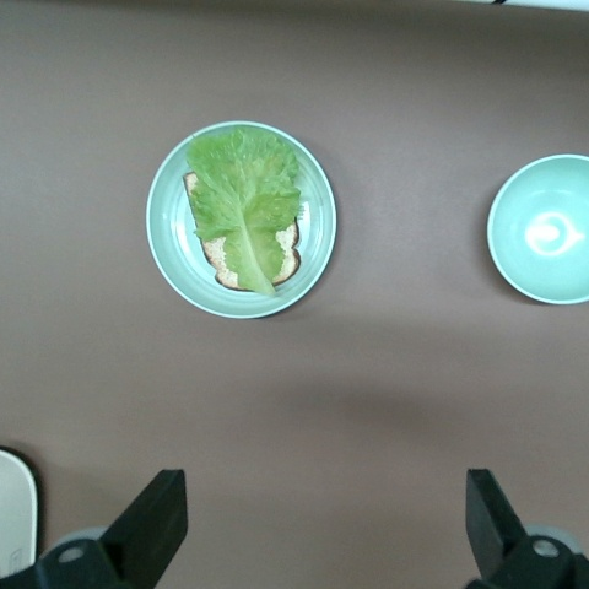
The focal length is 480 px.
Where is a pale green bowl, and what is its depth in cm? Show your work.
Pixel: (565, 226)
Edges: (565, 155), (565, 303)
Size in the image = 303 - 155 = 148 px
Real size ≈ 13.6 cm
Distance from the camera = focal length × real size / size in the image = 480 × 13.6 / 148 = 44.1 cm
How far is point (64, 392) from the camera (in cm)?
54.7
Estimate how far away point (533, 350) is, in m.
0.492
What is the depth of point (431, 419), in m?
0.508
